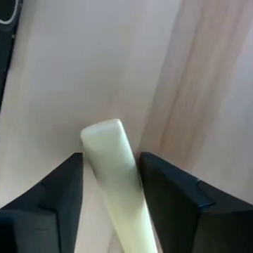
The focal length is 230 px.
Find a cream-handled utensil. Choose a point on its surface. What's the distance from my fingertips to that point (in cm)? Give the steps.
Where the fingertips would meet: at (117, 163), depth ~ 10.9 cm
Cream-handled utensil: at (110, 158), depth ~ 9.6 cm
Forward = object depth - fingertip depth = 9.6 - 10.9 = -1.3 cm
Right of the fingertips ~ -0.4 cm
Down from the fingertips ~ -0.5 cm
Distance = sqrt(forward**2 + right**2 + down**2) = sqrt((-1.3)**2 + (-0.4)**2 + (-0.5)**2) = 1.4 cm
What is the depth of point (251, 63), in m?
0.089
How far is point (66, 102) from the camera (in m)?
0.099
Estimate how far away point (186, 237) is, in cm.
6.9
